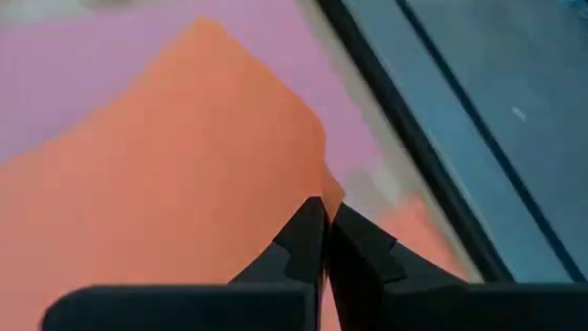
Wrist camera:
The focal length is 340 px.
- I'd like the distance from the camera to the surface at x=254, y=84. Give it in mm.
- 313 mm
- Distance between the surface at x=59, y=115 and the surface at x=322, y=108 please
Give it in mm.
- 227 mm
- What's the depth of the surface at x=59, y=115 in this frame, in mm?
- 260 mm
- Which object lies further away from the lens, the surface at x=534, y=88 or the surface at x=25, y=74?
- the surface at x=534, y=88
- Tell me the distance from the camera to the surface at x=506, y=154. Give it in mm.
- 1488 mm
